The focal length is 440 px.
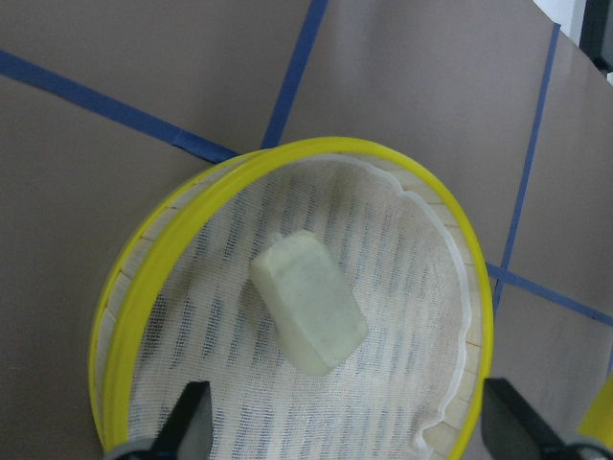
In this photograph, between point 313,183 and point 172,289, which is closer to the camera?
point 172,289

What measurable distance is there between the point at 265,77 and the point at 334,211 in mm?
86

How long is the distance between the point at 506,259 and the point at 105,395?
0.330 metres

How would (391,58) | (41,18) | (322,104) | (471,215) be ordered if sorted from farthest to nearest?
(471,215)
(391,58)
(322,104)
(41,18)

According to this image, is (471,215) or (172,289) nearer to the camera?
(172,289)

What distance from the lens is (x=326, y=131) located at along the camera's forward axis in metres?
0.276

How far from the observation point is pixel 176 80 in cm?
22.6

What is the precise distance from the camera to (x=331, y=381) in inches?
10.14

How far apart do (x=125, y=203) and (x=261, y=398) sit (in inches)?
4.75

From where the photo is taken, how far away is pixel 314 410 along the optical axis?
0.252m

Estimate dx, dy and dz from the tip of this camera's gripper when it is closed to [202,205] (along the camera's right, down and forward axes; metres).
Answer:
(-0.054, -0.068, 0.011)

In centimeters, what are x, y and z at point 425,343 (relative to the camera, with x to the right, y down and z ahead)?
(7.5, 7.5, 29.1)

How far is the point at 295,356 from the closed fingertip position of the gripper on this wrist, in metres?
0.081

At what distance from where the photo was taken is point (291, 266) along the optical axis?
8.97 inches

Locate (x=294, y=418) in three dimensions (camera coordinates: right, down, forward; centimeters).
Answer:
(-0.9, 10.4, 24.5)

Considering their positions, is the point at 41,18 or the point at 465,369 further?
the point at 465,369

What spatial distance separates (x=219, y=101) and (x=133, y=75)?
0.145 feet

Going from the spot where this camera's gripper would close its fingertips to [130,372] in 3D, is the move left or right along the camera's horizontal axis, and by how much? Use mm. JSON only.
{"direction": "left", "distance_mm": 77}

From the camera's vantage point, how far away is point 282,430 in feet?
0.789

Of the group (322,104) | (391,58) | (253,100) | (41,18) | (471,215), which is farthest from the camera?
(471,215)

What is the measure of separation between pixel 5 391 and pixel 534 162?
41.4cm

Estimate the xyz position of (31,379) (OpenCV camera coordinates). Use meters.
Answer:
(-0.125, 0.067, 0.197)

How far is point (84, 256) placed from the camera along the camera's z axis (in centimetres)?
20.7

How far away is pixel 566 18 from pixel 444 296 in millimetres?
457

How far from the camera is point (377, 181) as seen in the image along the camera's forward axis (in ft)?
0.821

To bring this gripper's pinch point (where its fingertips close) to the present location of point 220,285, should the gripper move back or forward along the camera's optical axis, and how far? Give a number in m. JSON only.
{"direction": "forward", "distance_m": 0.055}

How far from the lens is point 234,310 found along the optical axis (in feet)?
0.724
